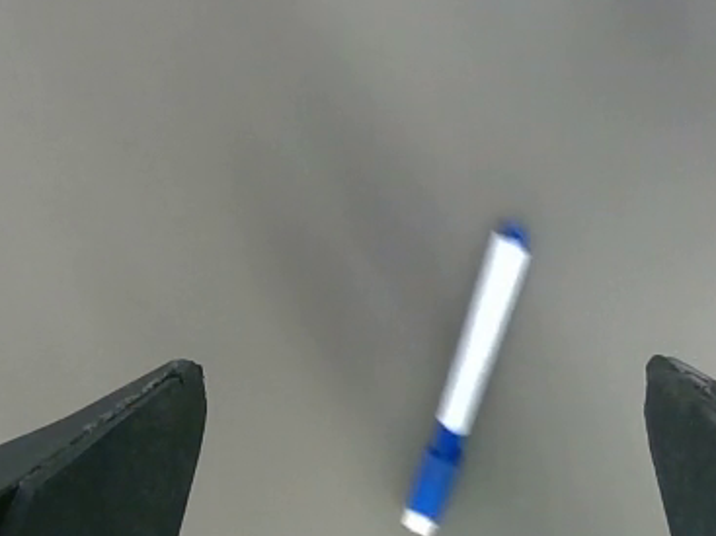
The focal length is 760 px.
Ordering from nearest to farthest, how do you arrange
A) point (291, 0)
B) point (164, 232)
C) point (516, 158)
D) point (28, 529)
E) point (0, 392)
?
point (28, 529) < point (516, 158) < point (291, 0) < point (164, 232) < point (0, 392)

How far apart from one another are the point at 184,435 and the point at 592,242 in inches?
6.03

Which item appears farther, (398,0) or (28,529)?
(398,0)

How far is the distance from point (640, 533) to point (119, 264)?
0.721 ft

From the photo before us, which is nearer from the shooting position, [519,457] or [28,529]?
[28,529]

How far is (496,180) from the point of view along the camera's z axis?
0.826ft

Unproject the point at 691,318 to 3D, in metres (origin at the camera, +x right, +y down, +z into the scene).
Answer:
(0.106, 0.016, 0.235)

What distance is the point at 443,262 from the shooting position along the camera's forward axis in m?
0.262

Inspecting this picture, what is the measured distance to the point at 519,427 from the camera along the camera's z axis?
0.260 meters

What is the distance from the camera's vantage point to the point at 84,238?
31.6cm

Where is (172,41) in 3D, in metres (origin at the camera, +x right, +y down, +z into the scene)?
(-0.068, -0.084, 0.289)

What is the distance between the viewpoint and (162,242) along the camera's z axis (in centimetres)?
30.2

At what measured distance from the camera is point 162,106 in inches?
11.58

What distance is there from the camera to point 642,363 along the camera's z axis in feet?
0.793

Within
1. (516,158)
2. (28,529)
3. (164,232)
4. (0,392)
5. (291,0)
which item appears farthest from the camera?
(0,392)

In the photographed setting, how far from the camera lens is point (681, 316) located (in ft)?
0.773

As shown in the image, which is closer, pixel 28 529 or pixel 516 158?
pixel 28 529

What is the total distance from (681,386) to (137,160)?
23.4 cm

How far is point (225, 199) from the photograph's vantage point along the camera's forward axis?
0.951 ft

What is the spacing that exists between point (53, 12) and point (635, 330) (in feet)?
0.818

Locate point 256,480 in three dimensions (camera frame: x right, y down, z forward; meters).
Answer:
(-0.039, 0.083, 0.301)

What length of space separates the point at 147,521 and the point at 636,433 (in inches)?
6.94
